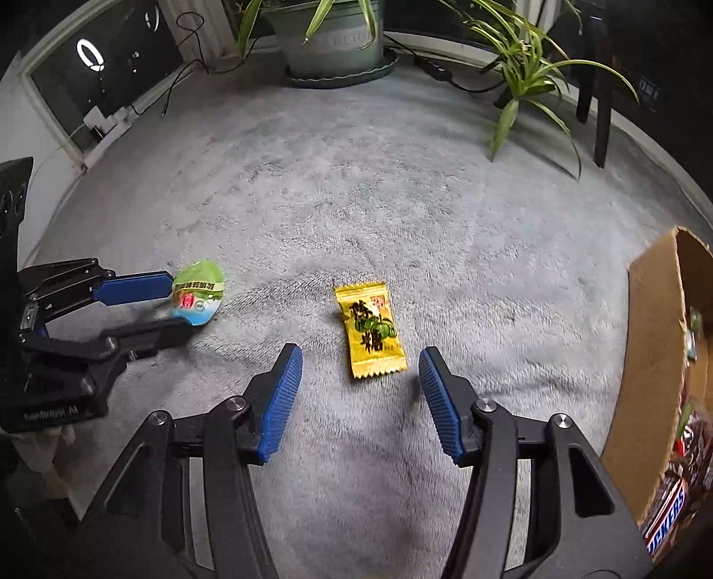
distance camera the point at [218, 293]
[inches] 6.0
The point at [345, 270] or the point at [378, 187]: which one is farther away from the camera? point at [378, 187]
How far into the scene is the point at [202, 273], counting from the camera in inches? 6.0
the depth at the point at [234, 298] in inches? 6.4
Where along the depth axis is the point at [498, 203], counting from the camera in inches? 6.6
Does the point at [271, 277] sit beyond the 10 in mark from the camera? Nope
